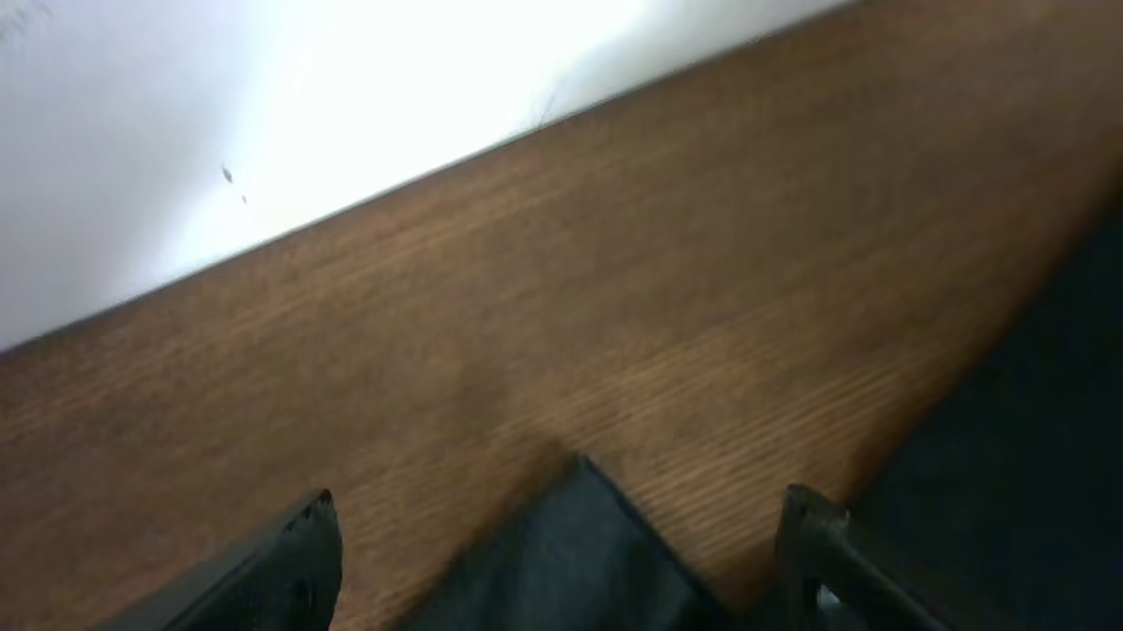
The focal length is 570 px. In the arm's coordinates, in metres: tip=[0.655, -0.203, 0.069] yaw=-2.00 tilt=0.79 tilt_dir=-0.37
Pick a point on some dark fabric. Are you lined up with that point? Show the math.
Dark fabric: pixel (574, 570)
Where the gripper would land if lowered vertically: (574, 515)
Gap right in the image ≈ 0.000 m
Gap up in the image ≈ -0.014 m
Image right, in the arm's axes = (cos(yaw), sin(yaw)) = (cos(-2.00), sin(-2.00)) = (-0.416, -0.909)
Image up, in the arm's axes = (-sin(yaw), cos(yaw)) = (0.909, -0.416)
Move = gap right × image right + gap up × image up = 0.000 × (-0.416, -0.909) + (-0.014) × (0.909, -0.416) = (-0.013, 0.006) m
Target = tip + move = (0.655, -0.203) + (-0.013, 0.006) = (0.642, -0.197) m
Distance to move = √((-0.013)² + 0.006²) = 0.014 m
Lined up (within 0.02 m)? 0.014 < 0.02, so yes
